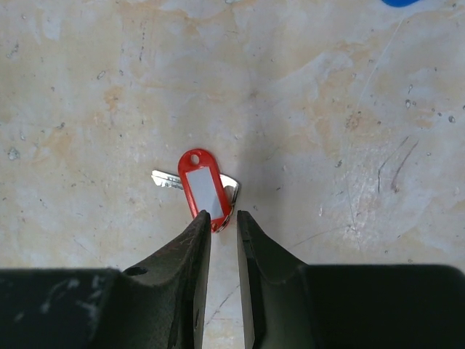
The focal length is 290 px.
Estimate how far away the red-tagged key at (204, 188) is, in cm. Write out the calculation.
Actual size: about 4.7 cm
Endpoints: (192, 150), (217, 228)
Size in the image = sqrt((217 - 192)^2 + (228 - 150)^2) = 82 px
Distance from the camera = focal length * actual size / size in the image = 290 * 4.7 / 82 = 16.6 cm
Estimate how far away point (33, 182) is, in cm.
18.8
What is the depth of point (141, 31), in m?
0.156
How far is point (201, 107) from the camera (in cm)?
15.6
